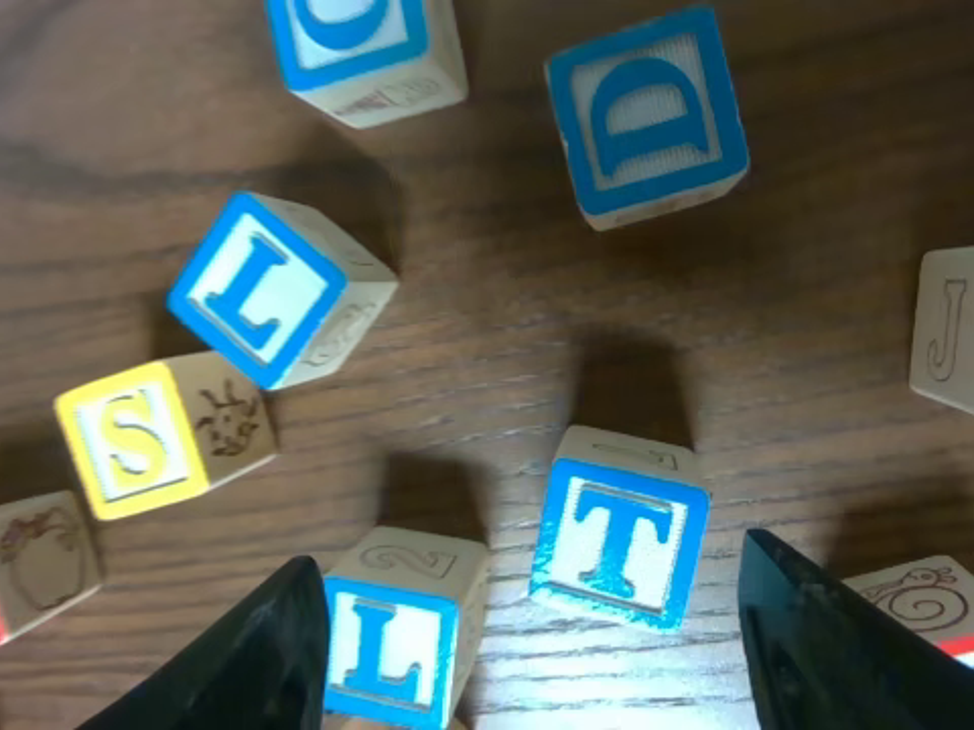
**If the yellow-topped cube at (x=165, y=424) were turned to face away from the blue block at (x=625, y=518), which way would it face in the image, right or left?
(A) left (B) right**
A

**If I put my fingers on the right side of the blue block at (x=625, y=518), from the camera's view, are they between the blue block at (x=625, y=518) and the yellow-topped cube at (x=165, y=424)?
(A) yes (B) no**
B

